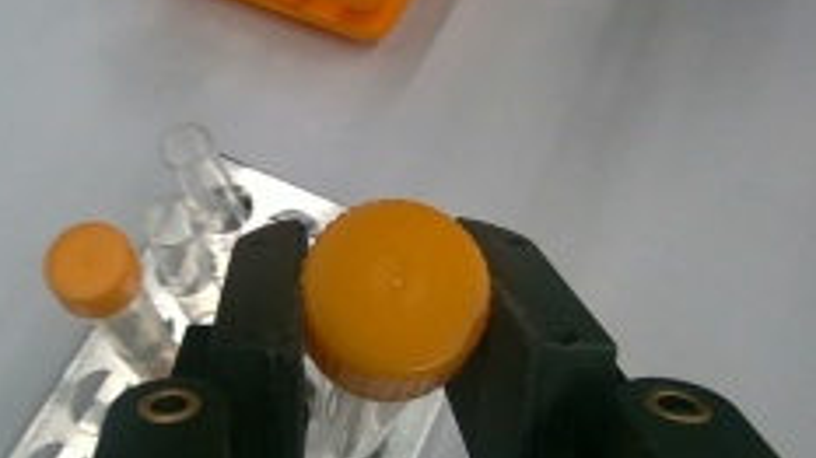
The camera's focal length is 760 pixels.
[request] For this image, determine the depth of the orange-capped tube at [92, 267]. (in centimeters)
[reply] 17.3
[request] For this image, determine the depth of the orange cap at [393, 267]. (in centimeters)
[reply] 8.7
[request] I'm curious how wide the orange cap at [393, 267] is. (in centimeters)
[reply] 2.1
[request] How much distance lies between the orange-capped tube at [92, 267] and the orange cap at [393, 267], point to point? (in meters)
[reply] 0.105
